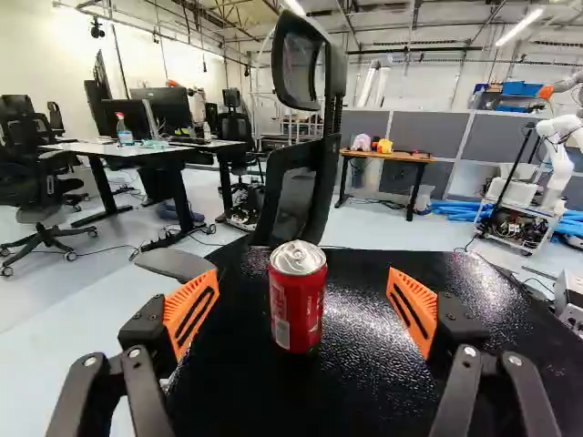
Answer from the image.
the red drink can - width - 51 millimeters
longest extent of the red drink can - 119 millimeters
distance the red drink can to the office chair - 359 millimeters
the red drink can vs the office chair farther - The office chair
